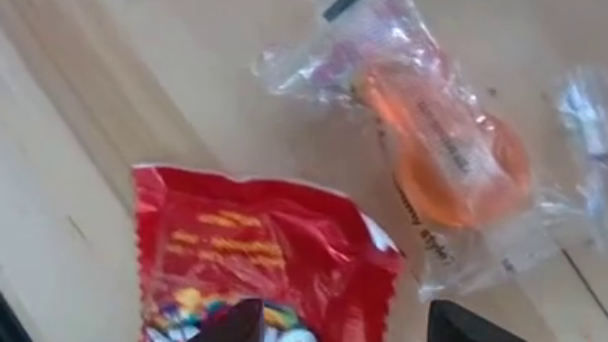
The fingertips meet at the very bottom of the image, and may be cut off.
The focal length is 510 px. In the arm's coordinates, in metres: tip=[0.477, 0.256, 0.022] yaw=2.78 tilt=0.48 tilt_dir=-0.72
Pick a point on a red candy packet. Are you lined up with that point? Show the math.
Red candy packet: pixel (311, 285)
Going straight down, the gripper lands at: (362, 326)
Error right in the picture ≈ -0.011 m
Error up in the picture ≈ 0.007 m
Picture right, in the arm's axes = (cos(yaw), sin(yaw)) = (cos(2.78), sin(2.78)) = (-0.935, 0.354)
Picture up, in the arm's axes = (-sin(yaw), cos(yaw)) = (-0.354, -0.935)
Move = error right × picture right + error up × picture up = -0.011 × (-0.935, 0.354) + 0.007 × (-0.354, -0.935) = (0.008, -0.010) m
New position = tip + move = (0.477, 0.256) + (0.008, -0.010) = (0.485, 0.246) m
Distance to move = √(0.008² + (-0.010)²) = 0.013 m
Lined up (within 0.02 m)? 0.013 < 0.02, so yes
